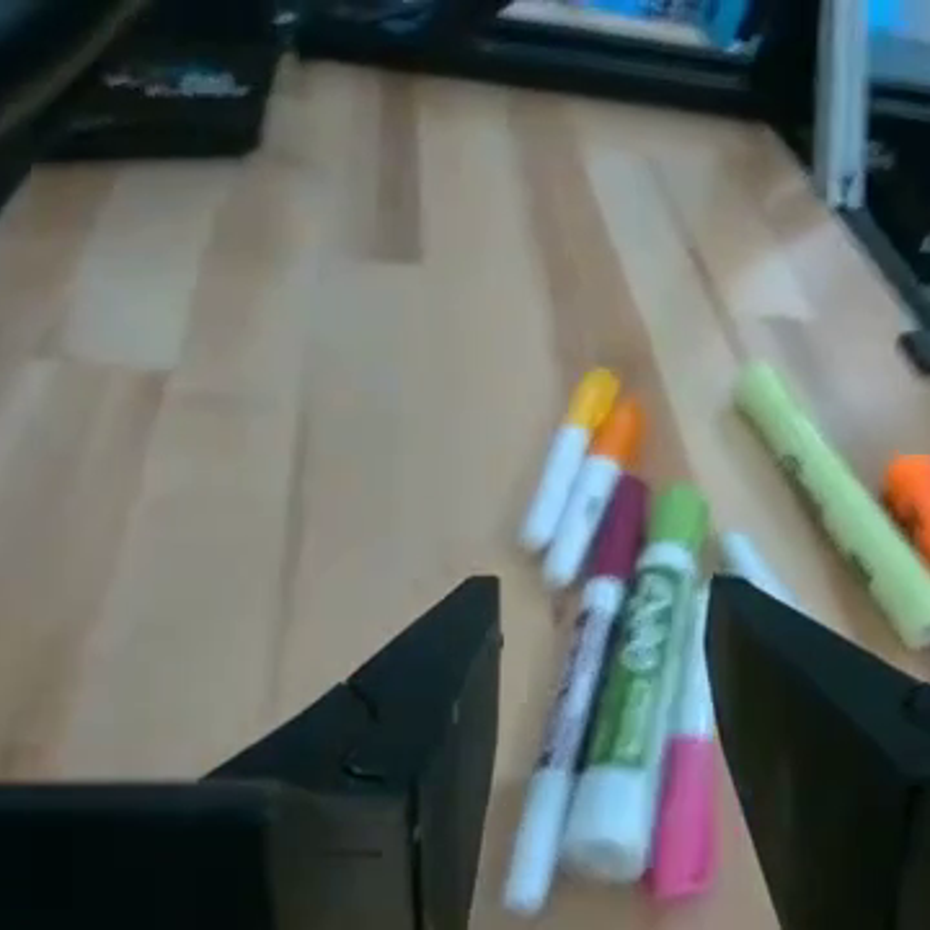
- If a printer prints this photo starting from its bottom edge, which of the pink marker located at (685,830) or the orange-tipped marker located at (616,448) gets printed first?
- the pink marker
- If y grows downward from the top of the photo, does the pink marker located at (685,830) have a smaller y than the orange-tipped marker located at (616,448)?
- no
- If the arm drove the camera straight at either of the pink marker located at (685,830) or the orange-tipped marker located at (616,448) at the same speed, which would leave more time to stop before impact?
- the orange-tipped marker
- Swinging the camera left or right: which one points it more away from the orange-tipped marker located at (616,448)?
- left
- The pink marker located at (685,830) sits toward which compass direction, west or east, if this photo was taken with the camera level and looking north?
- east
